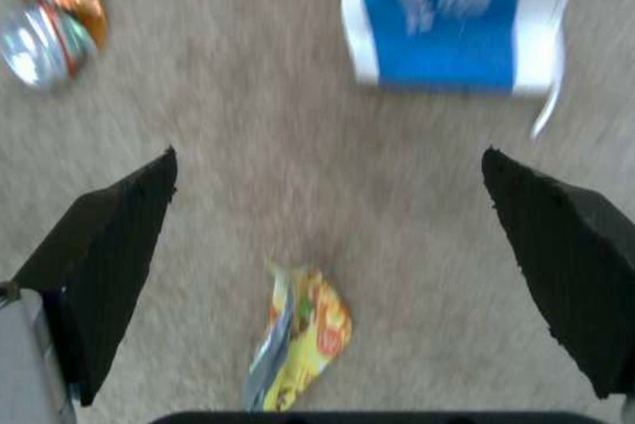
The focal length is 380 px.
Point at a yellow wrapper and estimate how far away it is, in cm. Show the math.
Position in the image: (300, 336)
Endpoints: (265, 335), (341, 352)
Apparent size = √((341 - 265)² + (352 - 335)²) = 78 px
Physical size ≈ 4.7 cm
Distance = focal length × physical size / apparent size = 380 × 4.7 / 78 = 22.9 cm
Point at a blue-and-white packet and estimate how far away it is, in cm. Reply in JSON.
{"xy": [463, 26], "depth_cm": 19.6}
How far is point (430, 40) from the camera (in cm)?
20.7
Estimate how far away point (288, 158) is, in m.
0.261
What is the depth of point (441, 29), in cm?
20.1
